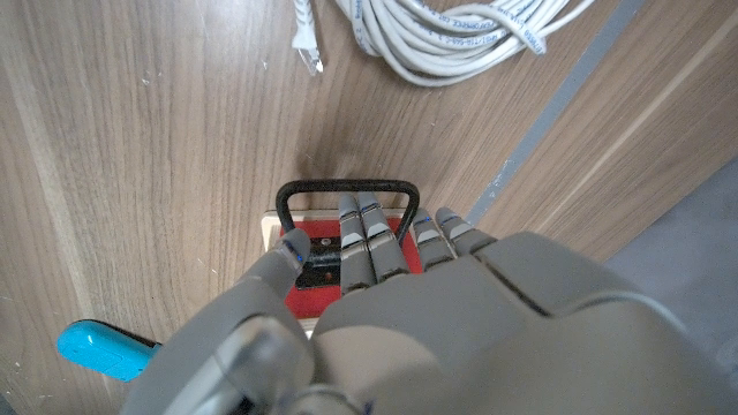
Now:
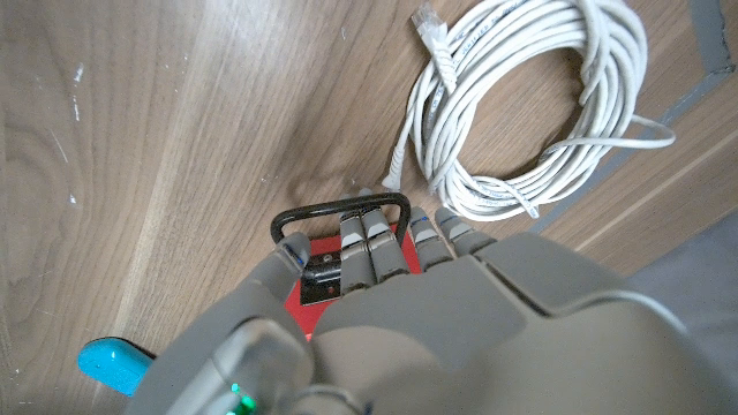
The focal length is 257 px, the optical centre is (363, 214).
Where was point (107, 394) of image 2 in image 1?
[114, 383]
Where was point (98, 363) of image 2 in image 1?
[75, 347]
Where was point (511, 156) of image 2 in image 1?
out of view
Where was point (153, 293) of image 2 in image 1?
[99, 262]
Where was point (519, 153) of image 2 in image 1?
out of view
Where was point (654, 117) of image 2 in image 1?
out of view
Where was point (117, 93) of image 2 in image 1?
out of view
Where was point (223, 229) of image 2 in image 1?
[133, 166]
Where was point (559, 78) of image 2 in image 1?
out of view
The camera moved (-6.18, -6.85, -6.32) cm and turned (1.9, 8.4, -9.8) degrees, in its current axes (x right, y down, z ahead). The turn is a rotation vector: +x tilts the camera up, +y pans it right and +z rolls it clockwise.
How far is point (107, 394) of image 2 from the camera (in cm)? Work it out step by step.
In image 1: (114, 383)
Lens distortion: small, but non-square pixels can throw off triangulation
Depth by eye ≈ 34.7 cm
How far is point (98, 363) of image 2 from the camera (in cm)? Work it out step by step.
In image 1: (75, 347)
Lens distortion: small, but non-square pixels can throw off triangulation
Depth by eye ≈ 27.4 cm
